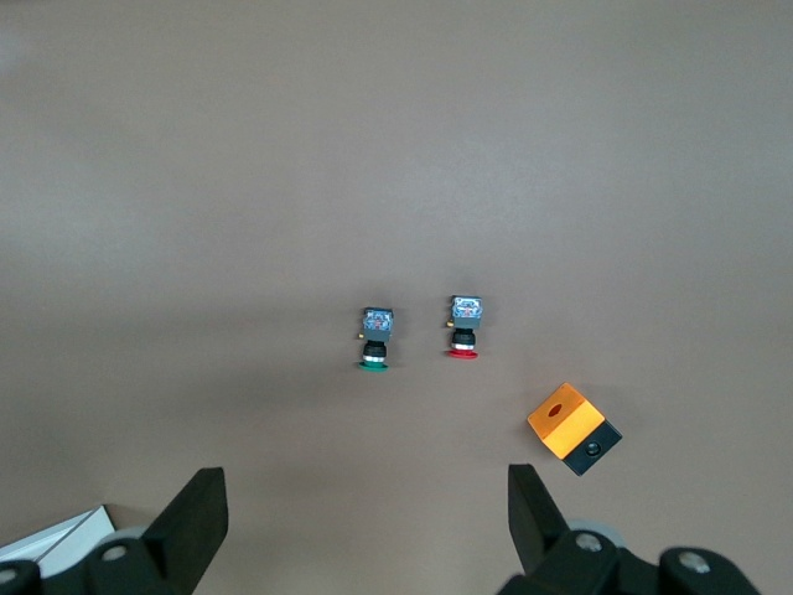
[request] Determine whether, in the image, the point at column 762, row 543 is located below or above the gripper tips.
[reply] Below.
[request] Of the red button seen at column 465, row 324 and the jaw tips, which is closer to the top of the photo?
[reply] The red button seen at column 465, row 324.
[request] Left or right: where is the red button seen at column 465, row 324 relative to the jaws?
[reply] Right.
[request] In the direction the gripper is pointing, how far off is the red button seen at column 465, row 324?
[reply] 42.7 centimetres.
